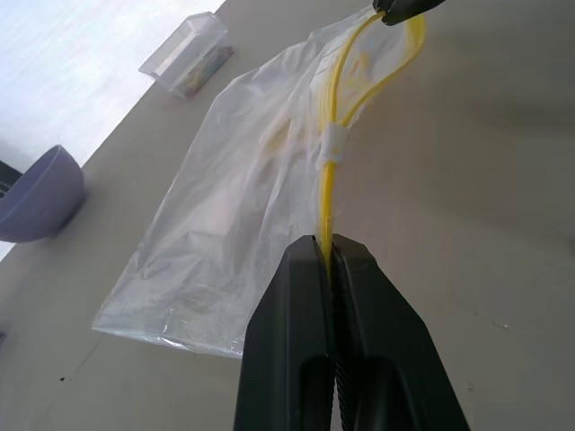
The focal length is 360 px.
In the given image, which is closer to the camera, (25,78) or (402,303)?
(402,303)

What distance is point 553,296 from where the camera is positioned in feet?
0.382

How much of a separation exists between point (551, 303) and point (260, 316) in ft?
0.346

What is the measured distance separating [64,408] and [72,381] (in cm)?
1.9

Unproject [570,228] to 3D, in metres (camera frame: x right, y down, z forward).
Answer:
(0.101, 0.004, 0.124)

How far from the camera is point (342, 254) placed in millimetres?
79

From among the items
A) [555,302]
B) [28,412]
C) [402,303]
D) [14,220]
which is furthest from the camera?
[14,220]

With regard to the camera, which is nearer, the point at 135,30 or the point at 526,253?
the point at 526,253

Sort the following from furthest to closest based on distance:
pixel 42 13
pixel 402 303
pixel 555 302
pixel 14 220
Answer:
pixel 42 13 > pixel 14 220 > pixel 555 302 > pixel 402 303

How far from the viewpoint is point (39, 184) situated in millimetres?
420

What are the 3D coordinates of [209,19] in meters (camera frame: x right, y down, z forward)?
(-0.104, -0.267, 0.470)

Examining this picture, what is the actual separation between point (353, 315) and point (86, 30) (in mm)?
850

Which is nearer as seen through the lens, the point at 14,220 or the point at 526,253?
the point at 526,253

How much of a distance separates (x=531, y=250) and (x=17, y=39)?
2.899ft

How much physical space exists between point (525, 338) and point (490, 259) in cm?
3.0

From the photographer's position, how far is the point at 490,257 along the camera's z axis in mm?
134

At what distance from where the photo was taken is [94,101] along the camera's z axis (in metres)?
0.777

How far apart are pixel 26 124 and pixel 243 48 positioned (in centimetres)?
57.7

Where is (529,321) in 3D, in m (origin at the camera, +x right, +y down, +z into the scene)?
(0.081, 0.035, 0.117)

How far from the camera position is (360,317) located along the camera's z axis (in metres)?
0.064

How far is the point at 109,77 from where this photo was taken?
0.770 metres

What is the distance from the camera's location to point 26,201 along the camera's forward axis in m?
0.416

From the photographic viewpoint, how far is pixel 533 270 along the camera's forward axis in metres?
0.124
